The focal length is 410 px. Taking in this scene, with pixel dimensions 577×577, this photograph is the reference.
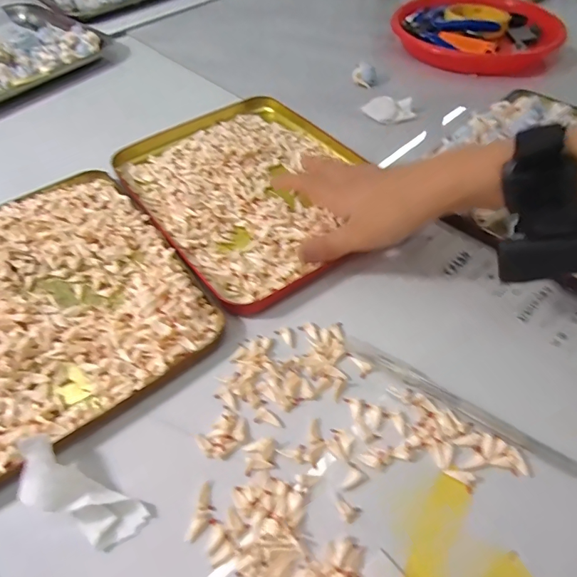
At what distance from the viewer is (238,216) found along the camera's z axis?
1.207ft

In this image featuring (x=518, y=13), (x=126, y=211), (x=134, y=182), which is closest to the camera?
(x=126, y=211)

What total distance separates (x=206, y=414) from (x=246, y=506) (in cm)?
6.2

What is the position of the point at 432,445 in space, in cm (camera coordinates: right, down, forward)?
(8.7, 9.4, 24.4)

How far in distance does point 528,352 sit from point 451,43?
0.436 m

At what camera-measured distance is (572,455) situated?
0.799ft

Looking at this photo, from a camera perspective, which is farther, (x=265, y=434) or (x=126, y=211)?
(x=126, y=211)

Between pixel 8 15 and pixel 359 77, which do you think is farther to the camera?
pixel 8 15

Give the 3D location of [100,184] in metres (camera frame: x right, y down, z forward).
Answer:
(-0.181, -0.100, 0.391)

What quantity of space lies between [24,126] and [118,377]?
0.393m

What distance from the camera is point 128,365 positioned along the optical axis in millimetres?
278

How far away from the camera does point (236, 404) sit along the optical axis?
26.5 centimetres

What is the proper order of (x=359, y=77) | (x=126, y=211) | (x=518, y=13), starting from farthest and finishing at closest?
1. (x=518, y=13)
2. (x=359, y=77)
3. (x=126, y=211)

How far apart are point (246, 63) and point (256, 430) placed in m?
0.535

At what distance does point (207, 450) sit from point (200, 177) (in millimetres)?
257

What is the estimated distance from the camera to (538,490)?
23.8cm

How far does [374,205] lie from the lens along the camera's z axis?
0.940ft

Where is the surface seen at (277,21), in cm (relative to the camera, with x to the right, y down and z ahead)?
(-1.8, -43.9, 66.7)

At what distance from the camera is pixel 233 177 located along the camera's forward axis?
39.2cm

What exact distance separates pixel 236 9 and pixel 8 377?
0.678m

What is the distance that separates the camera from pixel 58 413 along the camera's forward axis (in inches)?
10.29

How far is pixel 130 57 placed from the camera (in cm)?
58.0

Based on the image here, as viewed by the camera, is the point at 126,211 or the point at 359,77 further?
the point at 359,77
